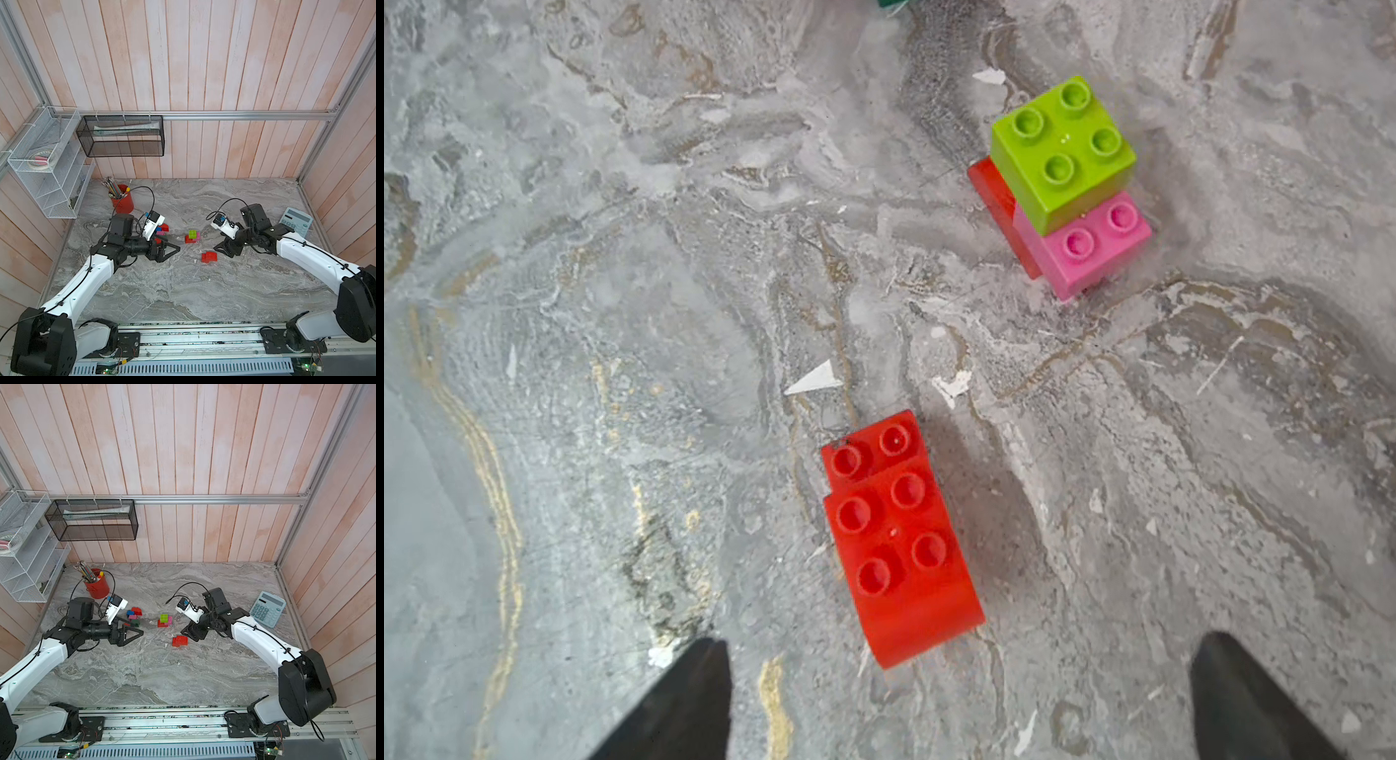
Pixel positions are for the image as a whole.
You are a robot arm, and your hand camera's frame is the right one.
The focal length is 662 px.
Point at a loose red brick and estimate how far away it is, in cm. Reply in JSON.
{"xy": [899, 533], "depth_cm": 18.6}
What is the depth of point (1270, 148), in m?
0.258
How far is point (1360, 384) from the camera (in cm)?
23.2
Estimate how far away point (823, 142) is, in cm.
26.3
